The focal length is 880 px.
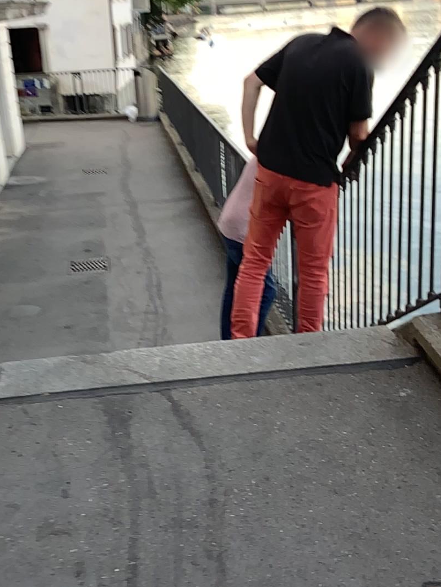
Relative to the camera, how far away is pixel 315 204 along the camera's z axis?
4062mm

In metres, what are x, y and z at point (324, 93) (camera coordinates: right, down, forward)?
(0.46, -0.88, 3.86)

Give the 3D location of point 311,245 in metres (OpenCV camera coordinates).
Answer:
(0.43, -0.22, 4.14)

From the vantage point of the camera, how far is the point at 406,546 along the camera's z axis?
2208mm

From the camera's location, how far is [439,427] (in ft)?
8.91

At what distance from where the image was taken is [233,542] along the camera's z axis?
2241 mm

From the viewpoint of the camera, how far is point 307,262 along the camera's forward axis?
4.17 meters

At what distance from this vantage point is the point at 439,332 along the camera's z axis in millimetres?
3058

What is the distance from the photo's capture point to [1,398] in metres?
3.03

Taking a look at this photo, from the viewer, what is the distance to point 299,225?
4119 millimetres

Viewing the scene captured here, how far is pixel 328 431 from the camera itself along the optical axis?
2.73 m

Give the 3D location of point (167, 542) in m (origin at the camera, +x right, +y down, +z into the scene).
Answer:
(-0.14, 0.64, 2.25)

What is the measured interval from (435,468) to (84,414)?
3.72 feet
